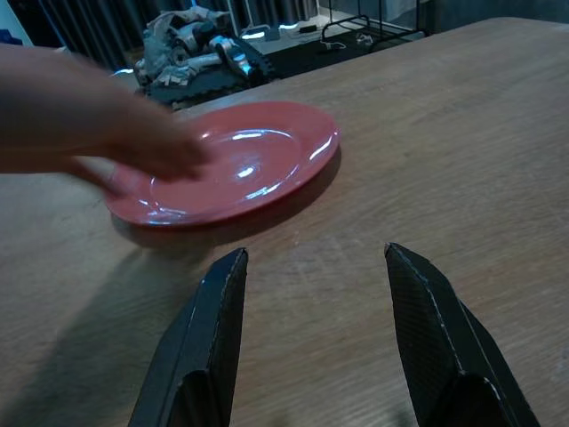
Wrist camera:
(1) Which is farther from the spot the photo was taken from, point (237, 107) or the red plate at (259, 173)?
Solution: Point (237, 107).
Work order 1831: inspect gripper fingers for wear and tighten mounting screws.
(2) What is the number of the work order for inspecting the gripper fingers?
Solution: The work order number is 1831.
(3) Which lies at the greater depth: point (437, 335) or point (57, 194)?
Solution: Point (57, 194).
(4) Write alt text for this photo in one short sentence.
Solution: A blurred hand reaches over a red plate on a wooden table, in front of two black gripper fingers.
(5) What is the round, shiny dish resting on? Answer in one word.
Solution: Table
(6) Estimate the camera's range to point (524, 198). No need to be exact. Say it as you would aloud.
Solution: Two hundred twenty-nine millimetres.
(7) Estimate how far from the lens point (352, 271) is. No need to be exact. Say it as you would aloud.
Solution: Two hundred ten millimetres.
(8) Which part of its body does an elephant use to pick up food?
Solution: Its trunk
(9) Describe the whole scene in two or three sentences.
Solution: A red plate sits on a wooden table while a person's blurred hand moves near its left side. Two dark gripper fingers reach in from the bottom of the view. In the dim background there are dark curtains, a pile of assorted items and a black metal frame.
